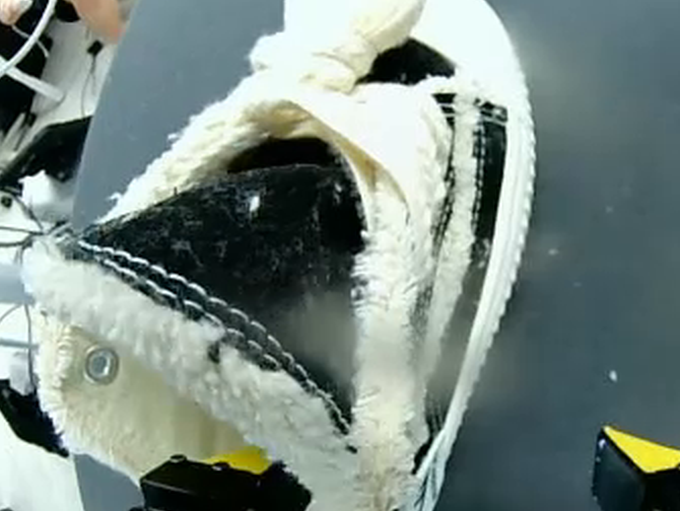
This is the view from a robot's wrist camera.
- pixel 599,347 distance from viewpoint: 134mm
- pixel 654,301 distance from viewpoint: 129mm
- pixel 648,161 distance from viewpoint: 135mm
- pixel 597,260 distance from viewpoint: 138mm
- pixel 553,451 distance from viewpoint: 135mm
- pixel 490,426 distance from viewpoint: 144mm
